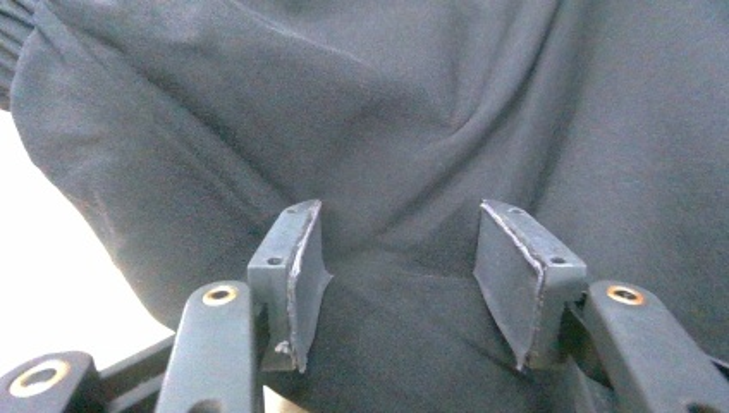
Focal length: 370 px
[INFO] the surface at (136,33) ↔ the surface at (640,49) distance: 17.9 centimeters
[INFO] camera-to-dark cloth at pixel (387,129) distance: 12.7 centimeters
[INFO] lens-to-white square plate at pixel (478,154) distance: White square plate not found
